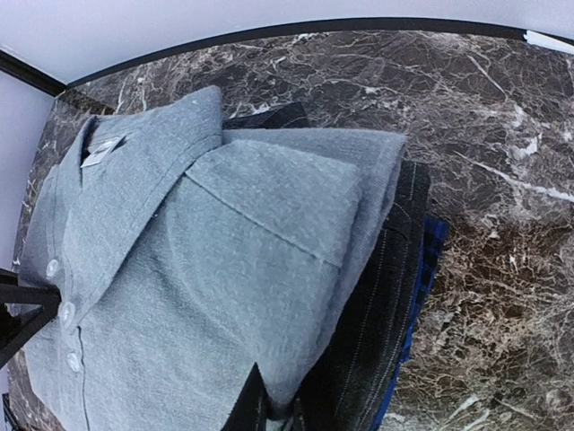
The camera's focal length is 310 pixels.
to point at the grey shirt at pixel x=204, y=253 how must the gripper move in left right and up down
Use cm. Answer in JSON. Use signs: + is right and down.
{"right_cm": -2.9, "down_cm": -2.5}
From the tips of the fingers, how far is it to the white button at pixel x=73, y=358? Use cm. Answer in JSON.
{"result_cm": 14.5}
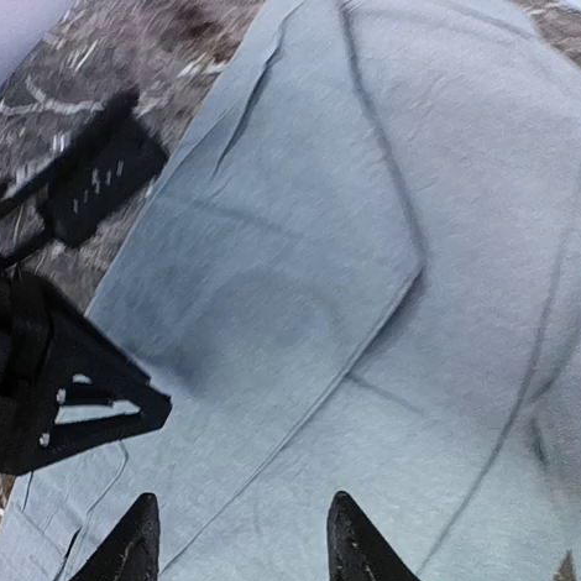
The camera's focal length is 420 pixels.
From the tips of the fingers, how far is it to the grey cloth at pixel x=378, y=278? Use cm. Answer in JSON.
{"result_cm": 16.7}
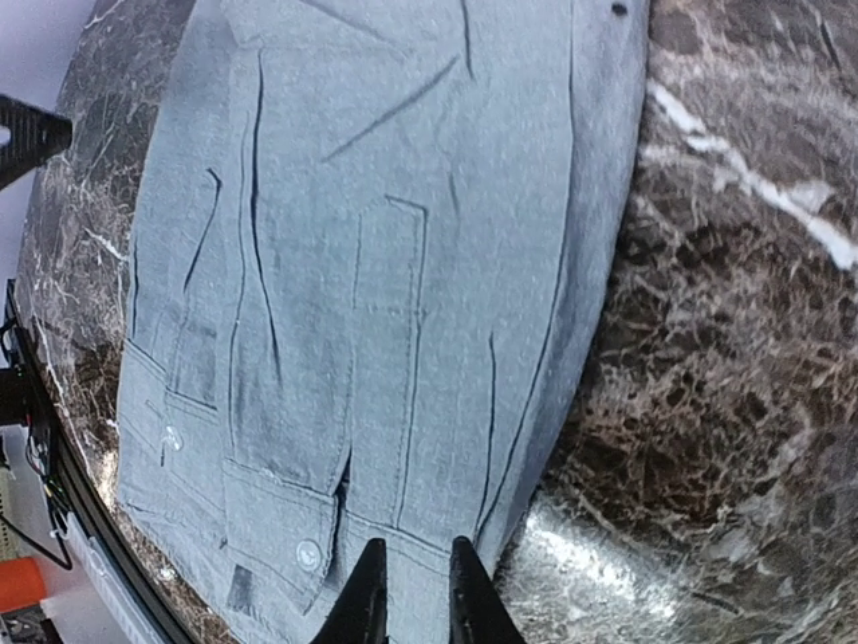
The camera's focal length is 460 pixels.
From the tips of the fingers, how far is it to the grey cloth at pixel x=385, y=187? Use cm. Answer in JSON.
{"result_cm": 10.8}
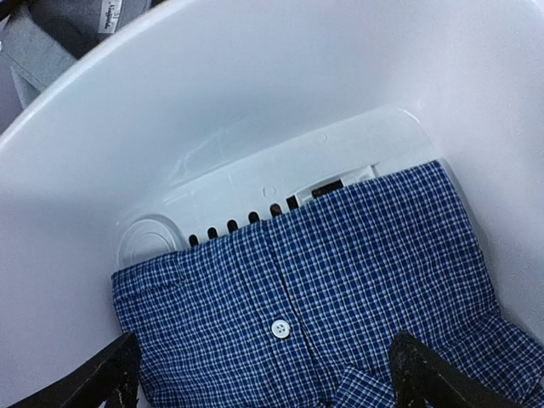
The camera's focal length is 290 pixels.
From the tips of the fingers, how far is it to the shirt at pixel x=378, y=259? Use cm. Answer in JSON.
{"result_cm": 11.2}
